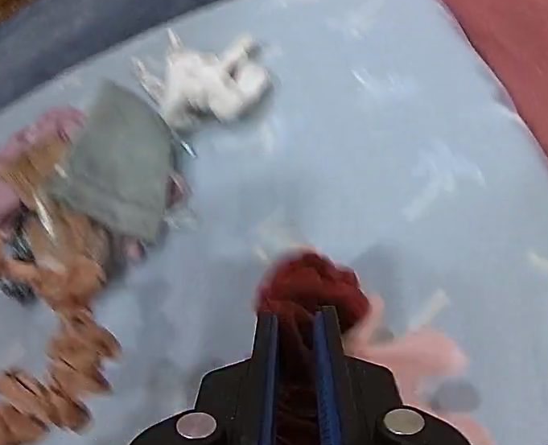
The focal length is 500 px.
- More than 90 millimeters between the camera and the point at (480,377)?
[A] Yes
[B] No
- A
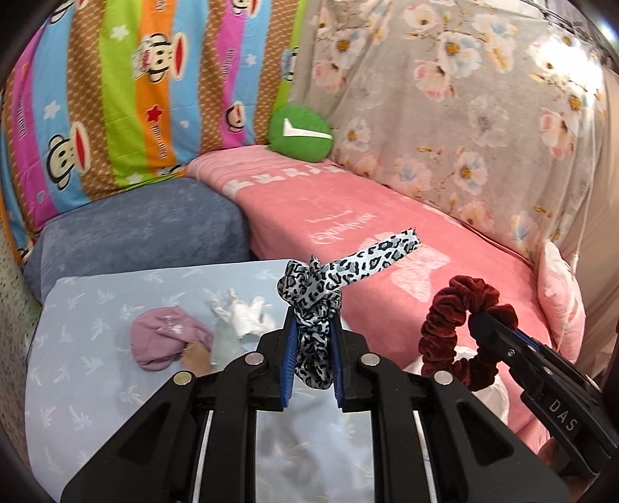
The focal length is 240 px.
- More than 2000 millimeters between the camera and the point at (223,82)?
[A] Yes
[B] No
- B
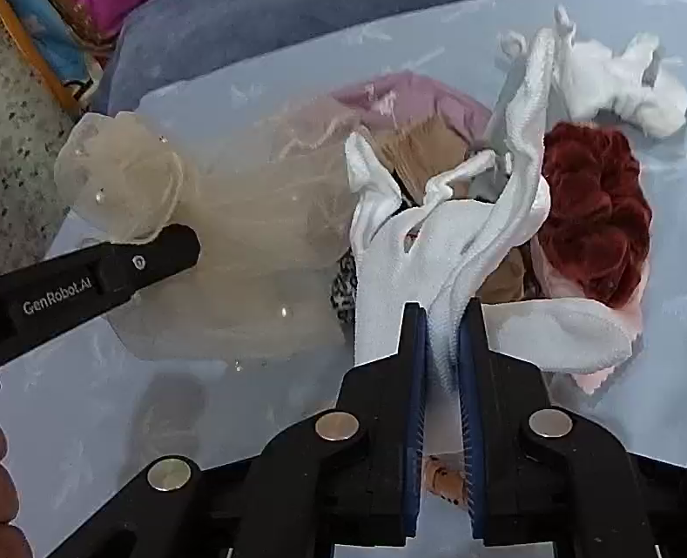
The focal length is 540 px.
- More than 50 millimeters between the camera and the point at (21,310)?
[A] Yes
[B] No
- A
